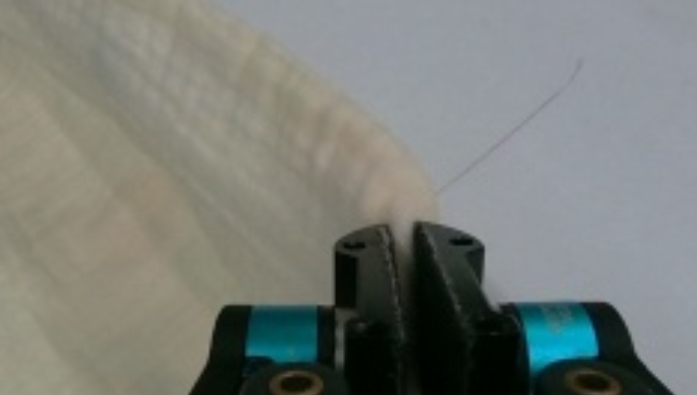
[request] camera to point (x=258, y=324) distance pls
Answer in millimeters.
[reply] About 83 mm.
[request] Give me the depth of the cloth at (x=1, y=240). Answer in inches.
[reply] About 9.2 in.
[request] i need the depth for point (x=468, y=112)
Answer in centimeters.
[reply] About 23.9 cm.
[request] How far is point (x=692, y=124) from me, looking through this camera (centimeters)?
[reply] About 22.2 cm.
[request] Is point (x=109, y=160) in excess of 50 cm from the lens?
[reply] No.
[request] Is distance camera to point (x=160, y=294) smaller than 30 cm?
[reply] Yes.
